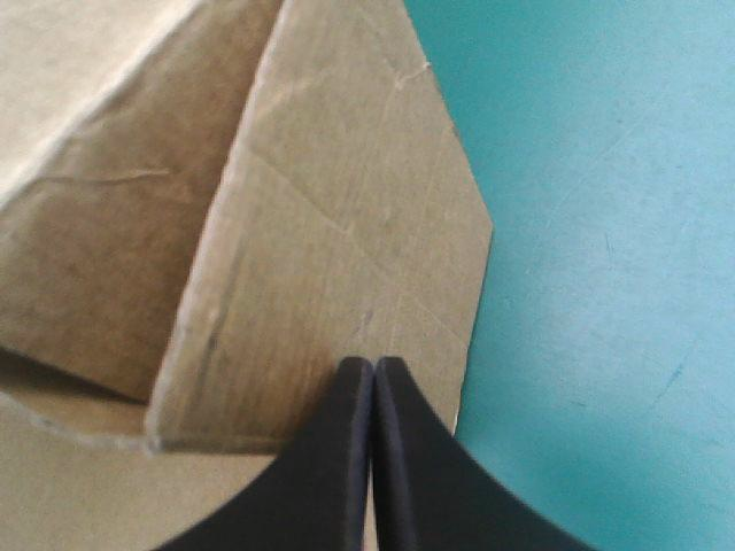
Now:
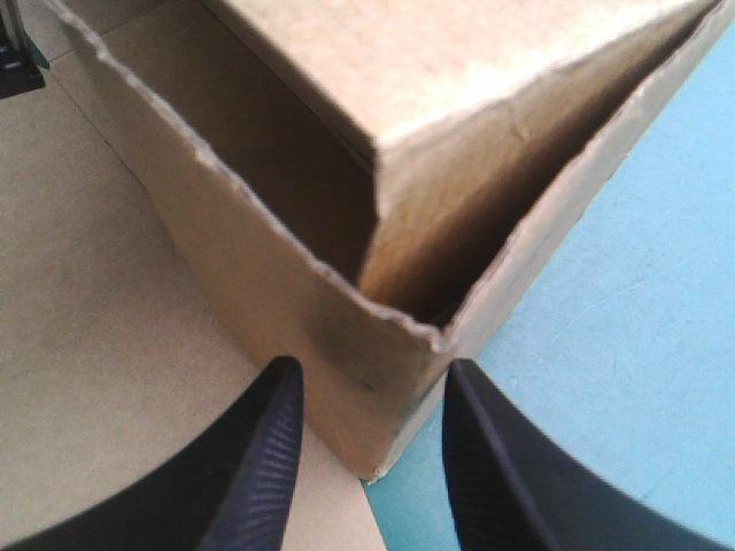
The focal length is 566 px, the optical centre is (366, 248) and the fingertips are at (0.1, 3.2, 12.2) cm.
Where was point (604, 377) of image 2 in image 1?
[600, 262]
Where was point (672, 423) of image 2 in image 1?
[688, 284]
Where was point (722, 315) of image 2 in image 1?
[722, 140]
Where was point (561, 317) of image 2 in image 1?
[538, 217]
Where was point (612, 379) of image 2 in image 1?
[609, 261]
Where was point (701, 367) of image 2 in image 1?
[706, 212]
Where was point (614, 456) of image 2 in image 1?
[632, 342]
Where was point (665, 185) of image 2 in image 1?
[614, 22]
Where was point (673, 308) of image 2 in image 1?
[659, 158]
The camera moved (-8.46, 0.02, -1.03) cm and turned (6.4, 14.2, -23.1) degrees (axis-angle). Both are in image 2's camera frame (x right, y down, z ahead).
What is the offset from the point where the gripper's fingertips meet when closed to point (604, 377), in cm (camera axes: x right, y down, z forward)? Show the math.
In image 1: (600, 262)
Lens distortion: small
Corrected for the turn = (600, 262) rotated by (-6.4, -14.2, 23.1) degrees = (419, 381)
Parallax in x = 419 − 604 = -185 px
Pixels from centre = 419 − 366 = 53 px
Depth = (focal length × move right − pixels from centre × move ahead) / parallax = (566 × (-8.46) − 53 × (-1.03)) / (-185) = (-4788.36 − (-54.59)) / (-185) = -4733.77 / (-185) = 25.6 cm
Right of the camera = (x − centre x) × depth / focal length = (604 − 366) × 25.6 / 566 = 10.8 cm
Down from the camera = (y − centre y) × depth / focal length = (377 − 248) × 25.6 / 566 = 5.8 cm
From the fingertips = (right, down, depth) − fingertips = (10.8, 5.8, 25.6) − (0.1, 3.2, 12.2) = (10.7, 2.6, 13.4) cm
Is that point where the fingertips would close? no
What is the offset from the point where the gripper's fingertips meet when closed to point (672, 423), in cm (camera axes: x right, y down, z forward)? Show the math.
In image 1: (688, 284)
Lens distortion: small
Corrected for the turn = (688, 284) rotated by (-6.4, -14.2, 23.1) degrees = (483, 429)
Parallax in x = 483 − 672 = -189 px
Pixels from centre = 483 − 366 = 117 px
Depth = (focal length × move right − pixels from centre × move ahead) / parallax = (566 × (-8.46) − 117 × (-1.03)) / (-189) = (-4788.36 − (-120.51)) / (-189) = -4667.85 / (-189) = 24.7 cm
Right of the camera ≈ 13.2 cm
Down from the camera ≈ 7.5 cm
From the fingertips = (right, down, depth) − fingertips = (13.2, 7.5, 24.7) − (0.1, 3.2, 12.2) = (13.1, 4.3, 12.5) cm
Is that point where the fingertips would close? no
